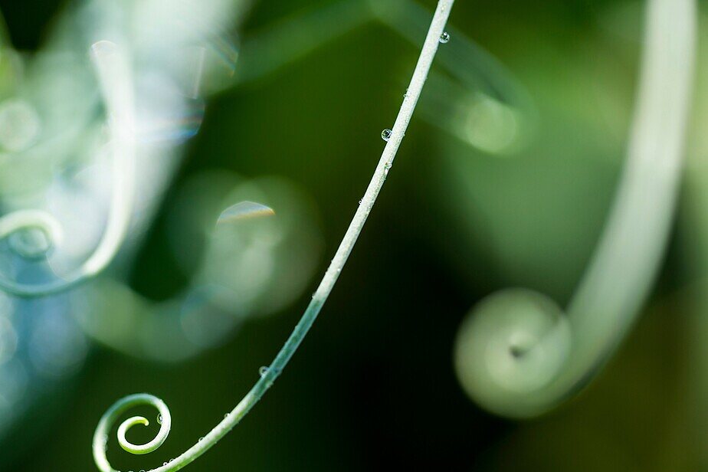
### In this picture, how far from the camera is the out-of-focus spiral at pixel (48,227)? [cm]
11.2cm

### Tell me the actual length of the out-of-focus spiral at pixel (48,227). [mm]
26mm

